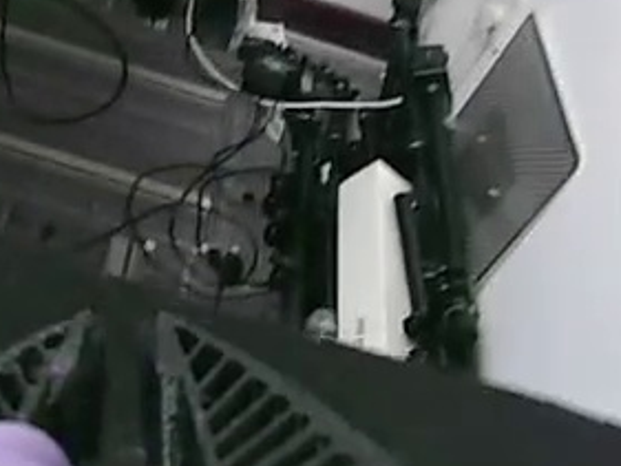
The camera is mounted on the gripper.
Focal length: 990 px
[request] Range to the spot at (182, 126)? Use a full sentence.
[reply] The spot at (182, 126) is at a depth of 143 cm.
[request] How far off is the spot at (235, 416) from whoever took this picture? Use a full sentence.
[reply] Looking through the camera, the spot at (235, 416) is about 11 cm away.
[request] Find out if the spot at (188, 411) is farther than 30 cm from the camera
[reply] nope
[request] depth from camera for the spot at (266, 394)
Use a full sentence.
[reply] Looking through the camera, the spot at (266, 394) is about 11 cm away.
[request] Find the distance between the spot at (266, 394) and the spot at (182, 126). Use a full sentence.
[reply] In the real scene, the spot at (266, 394) and the spot at (182, 126) are separated by 134 cm, point to point.
